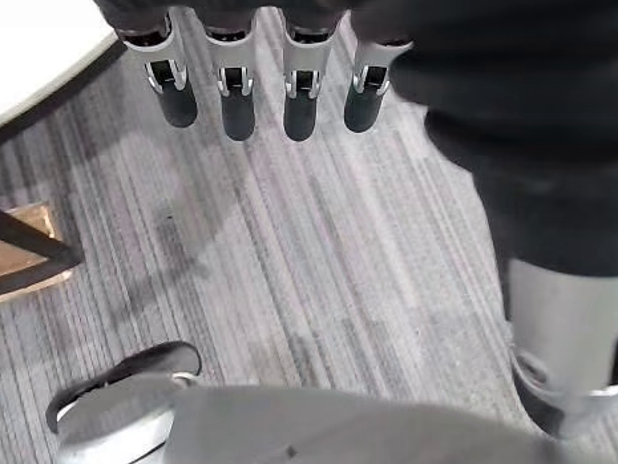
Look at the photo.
the point at (225, 261) range from camera: 21.9 inches.
direct distance the point at (37, 182)–the point at (206, 283): 10.3 inches.
the point at (37, 182) compared to the point at (295, 53), nearer: The point at (295, 53).
depth reading for the point at (206, 283): 21.4 inches.
the point at (295, 53) → the point at (225, 261) length: 17.2 inches.
